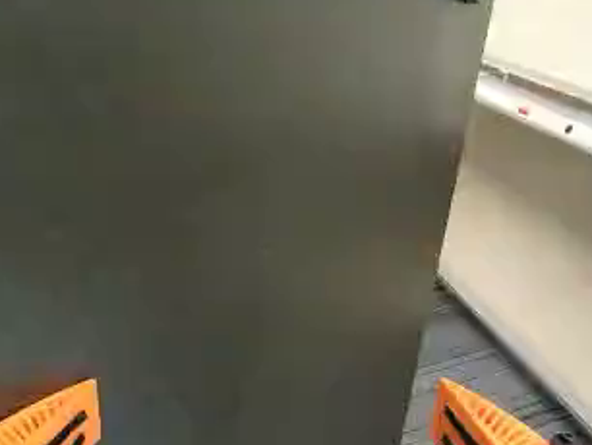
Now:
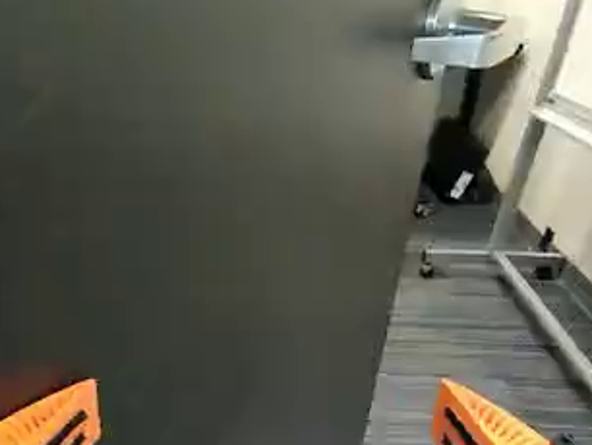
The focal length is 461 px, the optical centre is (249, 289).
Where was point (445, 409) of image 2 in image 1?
on the gripper
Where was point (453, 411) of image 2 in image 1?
on the gripper
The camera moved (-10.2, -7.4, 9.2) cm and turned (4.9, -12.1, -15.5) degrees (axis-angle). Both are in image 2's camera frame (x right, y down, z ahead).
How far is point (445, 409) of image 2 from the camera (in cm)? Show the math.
Same point in image 1: it moves with the camera, so can't triangulate
Depth: about 17.2 cm
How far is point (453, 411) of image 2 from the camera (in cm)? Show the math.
Same point in image 1: it moves with the camera, so can't triangulate
Depth: about 16.5 cm
